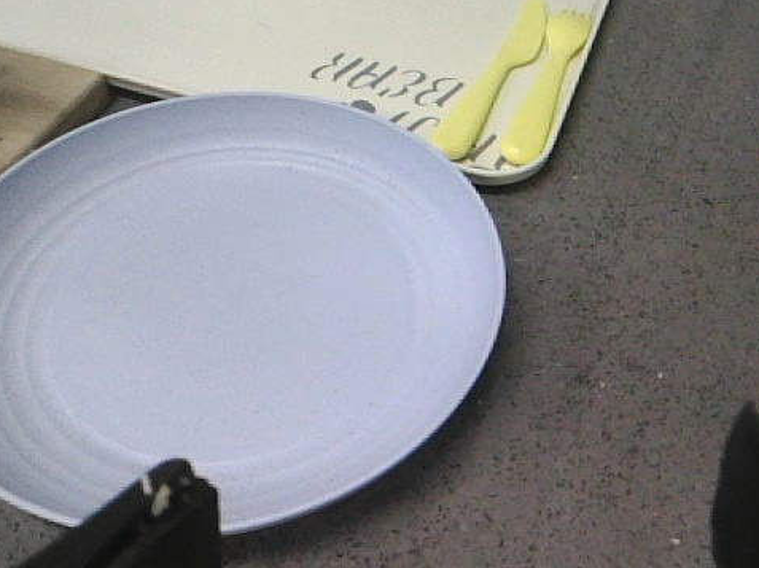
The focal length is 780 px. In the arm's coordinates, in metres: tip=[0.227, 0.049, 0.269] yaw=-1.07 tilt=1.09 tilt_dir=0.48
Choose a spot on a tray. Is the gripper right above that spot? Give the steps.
Tray: pixel (377, 19)
Going straight down, the gripper lands: below the image
Gap right in the image ≈ -0.039 m
Gap up in the image ≈ 0.394 m
Image right, in the arm's axes = (cos(yaw), sin(yaw)) = (cos(-1.07), sin(-1.07)) = (0.480, -0.877)
Image up, in the arm's axes = (-sin(yaw), cos(yaw)) = (0.877, 0.480)
Move = gap right × image right + gap up × image up = -0.039 × (0.480, -0.877) + 0.394 × (0.877, 0.480) = (0.327, 0.223) m
Goal = tip + move = (0.227, 0.049) + (0.327, 0.223) = (0.554, 0.272) m
Distance to move = √(0.327² + 0.223²) = 0.396 m
Lined up (within 0.02 m)? 0.396 ≥ 0.02, so no
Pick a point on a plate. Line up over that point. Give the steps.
Plate: pixel (247, 285)
Going straight down, the gripper lands: below the image
Gap right in the image ≈ -0.086 m
Gap up in the image ≈ 0.180 m
Image right, in the arm's axes = (cos(yaw), sin(yaw)) = (cos(-1.07), sin(-1.07)) = (0.480, -0.877)
Image up, in the arm's axes = (-sin(yaw), cos(yaw)) = (0.877, 0.480)
Move = gap right × image right + gap up × image up = -0.086 × (0.480, -0.877) + 0.180 × (0.877, 0.480) = (0.117, 0.162) m
Goal = tip + move = (0.227, 0.049) + (0.117, 0.162) = (0.344, 0.211) m
Distance to move = √(0.117² + 0.162²) = 0.200 m
Lined up already (within 0.02 m)? 0.200 ≥ 0.02, so no
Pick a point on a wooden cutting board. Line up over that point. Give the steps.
Wooden cutting board: pixel (31, 99)
Going straight down, the gripper lands: below the image
Gap right in the image ≈ -0.207 m
Gap up in the image ≈ 0.286 m
Image right, in the arm's axes = (cos(yaw), sin(yaw)) = (cos(-1.07), sin(-1.07)) = (0.480, -0.877)
Image up, in the arm's axes = (-sin(yaw), cos(yaw)) = (0.877, 0.480)
Move = gap right × image right + gap up × image up = -0.207 × (0.480, -0.877) + 0.286 × (0.877, 0.480) = (0.151, 0.319) m
Goal = tip + move = (0.227, 0.049) + (0.151, 0.319) = (0.378, 0.368) m
Distance to move = √(0.151² + 0.319²) = 0.353 m
Lined up already (within 0.02 m)? 0.353 ≥ 0.02, so no
